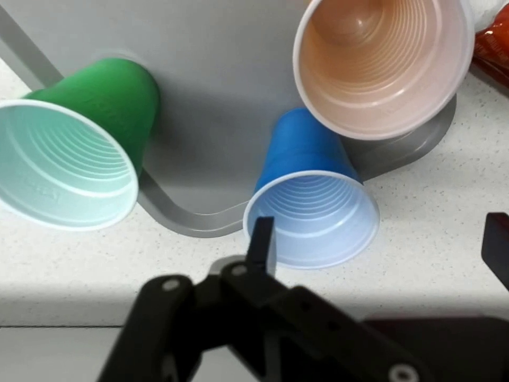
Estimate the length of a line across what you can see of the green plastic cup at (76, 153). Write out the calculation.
True size ≈ 9.0 cm
Endpoints: (49, 87), (106, 226)
Size in pixels = √((106 − 49)² + (226 − 87)²) = 150 px
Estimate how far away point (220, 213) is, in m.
0.403
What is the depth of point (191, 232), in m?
0.401
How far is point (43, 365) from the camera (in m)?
0.466
